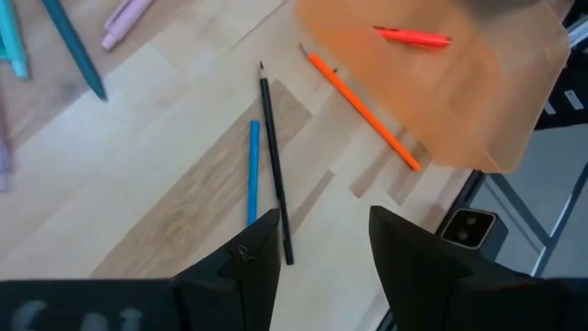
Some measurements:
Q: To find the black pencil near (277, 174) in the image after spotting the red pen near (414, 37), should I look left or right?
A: Left
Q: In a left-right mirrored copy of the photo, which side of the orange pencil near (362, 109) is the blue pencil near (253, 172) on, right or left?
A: Right
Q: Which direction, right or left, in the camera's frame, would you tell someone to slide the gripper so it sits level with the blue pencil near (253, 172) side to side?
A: Left
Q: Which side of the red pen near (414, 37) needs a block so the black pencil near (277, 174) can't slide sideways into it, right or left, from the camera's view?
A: Left
